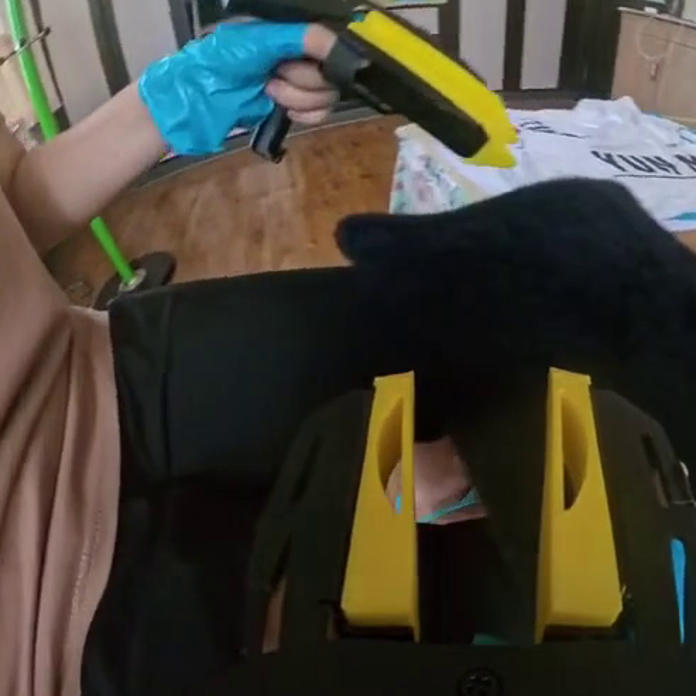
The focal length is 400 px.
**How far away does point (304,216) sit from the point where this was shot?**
183.6cm.

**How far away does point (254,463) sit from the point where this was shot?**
26.9cm.

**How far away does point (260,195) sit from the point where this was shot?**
213.4cm.

